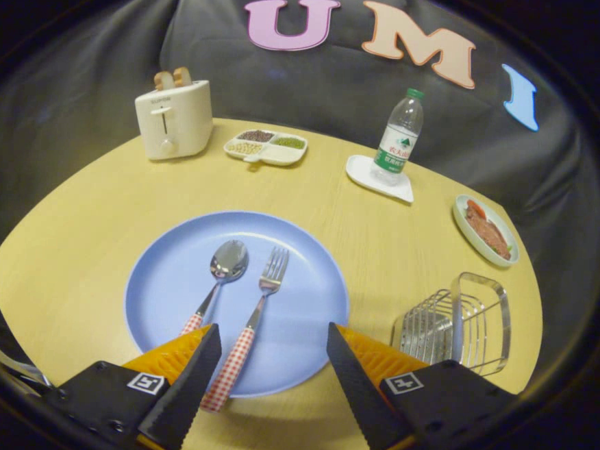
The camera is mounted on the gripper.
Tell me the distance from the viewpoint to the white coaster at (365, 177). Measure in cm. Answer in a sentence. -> From where the picture was taken, the white coaster at (365, 177) is about 42.4 cm away.
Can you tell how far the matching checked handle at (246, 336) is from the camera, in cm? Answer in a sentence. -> Seen from the camera, the matching checked handle at (246, 336) lies at a depth of 15.7 cm.
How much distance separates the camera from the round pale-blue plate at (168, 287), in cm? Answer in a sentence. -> The distance from the camera to the round pale-blue plate at (168, 287) is 18.6 cm.
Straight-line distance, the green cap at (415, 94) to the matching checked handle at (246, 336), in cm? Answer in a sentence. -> A string stretched from the green cap at (415, 94) to the matching checked handle at (246, 336) would measure 46.2 cm.
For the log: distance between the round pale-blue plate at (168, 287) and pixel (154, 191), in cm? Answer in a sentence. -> Taking depth into account, the round pale-blue plate at (168, 287) and pixel (154, 191) are 21.0 cm apart.
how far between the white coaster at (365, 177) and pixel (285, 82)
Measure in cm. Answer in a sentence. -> The vector from the white coaster at (365, 177) to pixel (285, 82) has a length of 42.5 cm.
